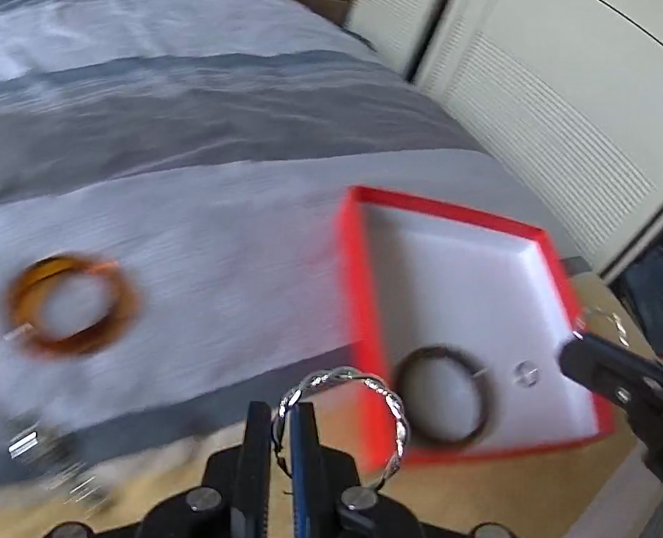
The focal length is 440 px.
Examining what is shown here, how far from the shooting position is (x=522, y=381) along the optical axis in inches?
12.20

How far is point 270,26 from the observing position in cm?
64.2

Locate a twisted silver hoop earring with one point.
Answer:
(376, 394)

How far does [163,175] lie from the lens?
31.8cm

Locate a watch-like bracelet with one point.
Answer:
[56,454]

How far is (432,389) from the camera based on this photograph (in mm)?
278

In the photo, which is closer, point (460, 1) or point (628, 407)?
point (628, 407)

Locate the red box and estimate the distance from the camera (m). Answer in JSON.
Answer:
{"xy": [362, 320], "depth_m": 0.270}

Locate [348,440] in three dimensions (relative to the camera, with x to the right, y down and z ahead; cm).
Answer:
(1.2, 9.9, 23.7)

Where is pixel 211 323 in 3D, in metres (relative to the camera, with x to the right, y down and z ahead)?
(-0.073, 0.033, 0.255)

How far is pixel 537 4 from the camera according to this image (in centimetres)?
94.6

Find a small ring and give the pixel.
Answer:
(526,373)

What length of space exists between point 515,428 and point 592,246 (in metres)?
0.945

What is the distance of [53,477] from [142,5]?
746 mm

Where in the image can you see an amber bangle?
(73, 306)

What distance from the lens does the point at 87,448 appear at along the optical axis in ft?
0.604

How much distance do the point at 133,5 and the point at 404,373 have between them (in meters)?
0.731

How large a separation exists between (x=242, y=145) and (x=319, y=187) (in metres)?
0.081

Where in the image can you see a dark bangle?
[443, 398]

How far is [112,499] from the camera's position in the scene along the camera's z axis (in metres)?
0.173

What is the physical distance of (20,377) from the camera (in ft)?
0.623

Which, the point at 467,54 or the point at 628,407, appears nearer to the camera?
the point at 628,407

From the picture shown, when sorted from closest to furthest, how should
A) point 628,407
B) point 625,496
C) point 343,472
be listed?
point 343,472 → point 628,407 → point 625,496
